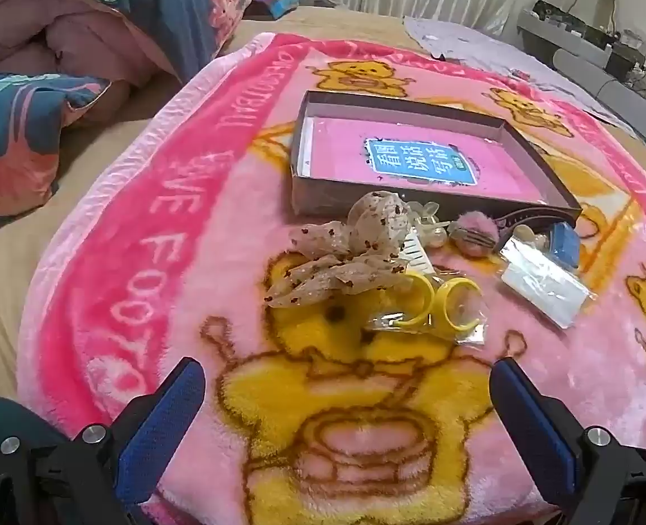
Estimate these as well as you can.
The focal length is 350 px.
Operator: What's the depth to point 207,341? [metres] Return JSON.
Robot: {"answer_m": 0.210}
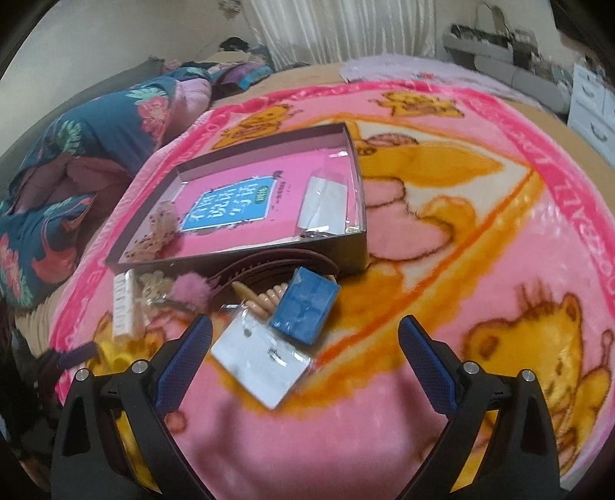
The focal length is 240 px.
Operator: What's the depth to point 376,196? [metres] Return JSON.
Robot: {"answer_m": 0.235}
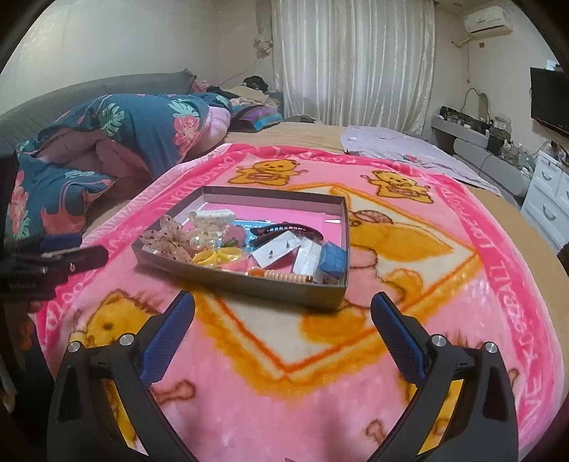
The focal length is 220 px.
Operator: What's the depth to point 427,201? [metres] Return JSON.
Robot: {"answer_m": 0.466}
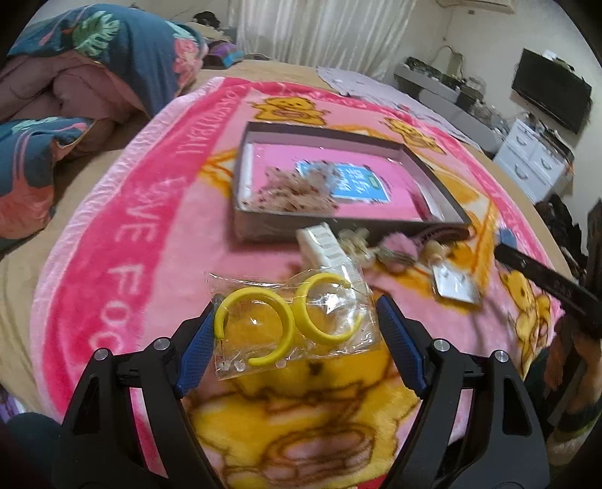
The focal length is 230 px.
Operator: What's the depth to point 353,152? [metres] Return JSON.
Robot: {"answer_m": 0.398}
